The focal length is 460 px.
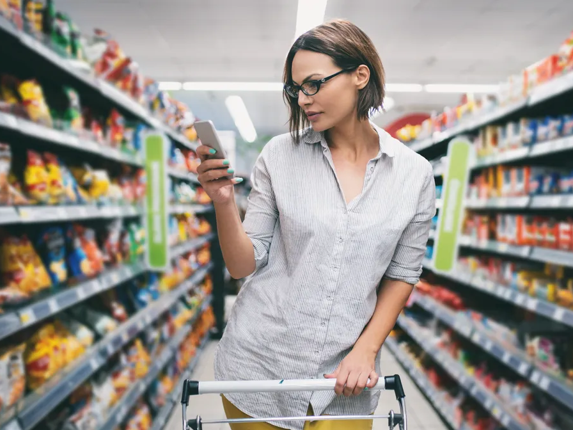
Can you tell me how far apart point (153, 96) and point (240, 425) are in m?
2.56

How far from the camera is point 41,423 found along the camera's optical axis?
1.91m

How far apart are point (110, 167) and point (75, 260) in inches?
35.8

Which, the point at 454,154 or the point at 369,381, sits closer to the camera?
the point at 369,381

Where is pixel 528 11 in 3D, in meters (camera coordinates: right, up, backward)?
(2.75, 2.31, -5.04)

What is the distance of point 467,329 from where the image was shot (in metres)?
2.91

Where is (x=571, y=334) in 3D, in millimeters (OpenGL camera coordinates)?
(1515, -634, -2343)

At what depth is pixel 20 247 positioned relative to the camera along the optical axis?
1.75m

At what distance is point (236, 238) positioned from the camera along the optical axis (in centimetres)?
99

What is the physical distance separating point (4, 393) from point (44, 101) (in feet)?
3.63

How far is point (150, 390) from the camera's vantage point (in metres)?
3.07

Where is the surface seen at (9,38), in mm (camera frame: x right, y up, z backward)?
(-902, 575, -1551)

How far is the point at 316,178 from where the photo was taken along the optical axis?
1025 millimetres

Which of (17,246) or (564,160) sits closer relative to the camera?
(17,246)

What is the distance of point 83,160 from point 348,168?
2.05m

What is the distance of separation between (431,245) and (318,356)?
137 cm

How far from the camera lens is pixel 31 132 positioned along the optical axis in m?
1.61

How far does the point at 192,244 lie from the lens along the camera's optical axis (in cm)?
390

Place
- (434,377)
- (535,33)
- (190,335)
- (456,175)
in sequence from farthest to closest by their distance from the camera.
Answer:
1. (535,33)
2. (190,335)
3. (434,377)
4. (456,175)

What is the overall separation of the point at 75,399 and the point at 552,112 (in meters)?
2.94

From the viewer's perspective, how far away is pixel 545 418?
2247 mm

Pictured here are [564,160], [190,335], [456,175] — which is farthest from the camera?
[190,335]

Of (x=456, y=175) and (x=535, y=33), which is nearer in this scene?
(x=456, y=175)
